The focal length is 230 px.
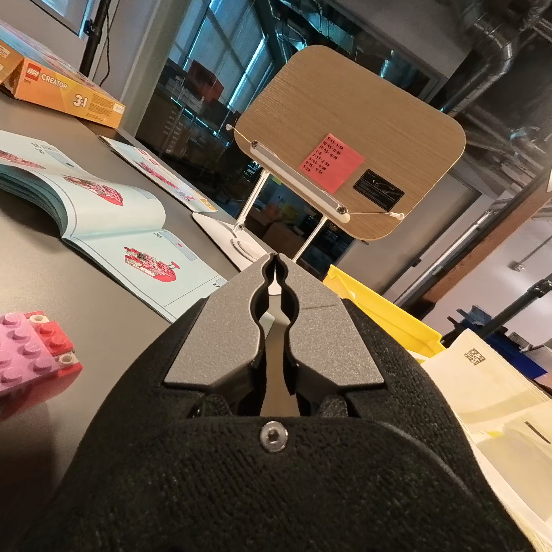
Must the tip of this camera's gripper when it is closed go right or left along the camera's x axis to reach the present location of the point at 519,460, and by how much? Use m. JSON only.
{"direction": "right", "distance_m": 0.161}

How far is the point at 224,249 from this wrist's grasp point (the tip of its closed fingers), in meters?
0.25

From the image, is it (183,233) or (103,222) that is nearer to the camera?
(103,222)

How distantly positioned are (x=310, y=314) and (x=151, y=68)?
4041 mm

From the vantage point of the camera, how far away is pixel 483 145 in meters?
2.78

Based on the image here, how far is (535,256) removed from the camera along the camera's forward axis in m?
3.72

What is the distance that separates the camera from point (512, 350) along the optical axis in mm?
1553

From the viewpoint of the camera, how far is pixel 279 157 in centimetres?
40.3

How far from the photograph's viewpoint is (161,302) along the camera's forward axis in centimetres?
20.6

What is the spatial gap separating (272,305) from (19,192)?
0.920 feet

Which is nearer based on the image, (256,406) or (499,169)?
(256,406)

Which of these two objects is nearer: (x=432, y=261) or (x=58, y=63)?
(x=58, y=63)

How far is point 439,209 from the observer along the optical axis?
139.09 inches

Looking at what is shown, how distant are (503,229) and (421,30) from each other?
1.98 meters

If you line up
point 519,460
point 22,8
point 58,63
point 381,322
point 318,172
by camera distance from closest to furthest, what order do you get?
point 519,460, point 381,322, point 318,172, point 58,63, point 22,8

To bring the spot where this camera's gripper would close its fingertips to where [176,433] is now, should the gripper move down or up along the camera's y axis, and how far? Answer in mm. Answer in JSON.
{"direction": "down", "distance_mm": 48}

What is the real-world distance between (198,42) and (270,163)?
187.42 inches

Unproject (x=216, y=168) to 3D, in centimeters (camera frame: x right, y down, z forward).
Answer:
(-114.7, -207.9, 449.5)

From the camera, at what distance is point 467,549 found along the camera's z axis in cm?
3.7

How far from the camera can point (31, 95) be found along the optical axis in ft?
1.20

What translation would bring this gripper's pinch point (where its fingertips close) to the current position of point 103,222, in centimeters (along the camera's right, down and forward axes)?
(-16.5, -3.8, 6.9)

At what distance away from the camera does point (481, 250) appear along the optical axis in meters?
2.36

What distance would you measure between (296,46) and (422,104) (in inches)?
194.93

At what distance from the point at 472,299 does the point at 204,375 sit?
508.9cm

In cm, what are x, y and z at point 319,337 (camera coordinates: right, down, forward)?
(1.5, 2.1, 7.9)

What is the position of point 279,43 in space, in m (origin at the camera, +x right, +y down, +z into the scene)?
(0.059, -4.160, 4.150)

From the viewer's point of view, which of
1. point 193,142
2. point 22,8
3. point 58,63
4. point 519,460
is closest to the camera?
point 519,460
